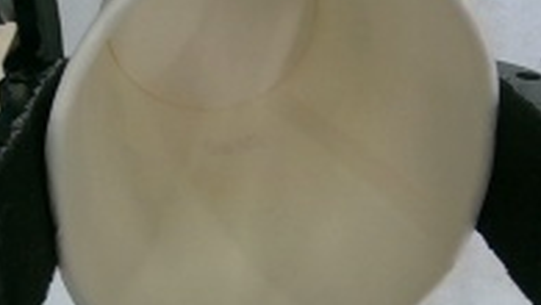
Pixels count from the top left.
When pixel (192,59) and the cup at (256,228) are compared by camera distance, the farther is pixel (192,59).
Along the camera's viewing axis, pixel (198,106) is 6.1 inches out.
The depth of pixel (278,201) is 5.0 inches.
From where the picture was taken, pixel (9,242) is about 2.9 inches away.
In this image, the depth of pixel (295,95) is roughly 5.8 inches.
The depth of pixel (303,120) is 5.6 inches.
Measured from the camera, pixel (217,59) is 5.9 inches away.
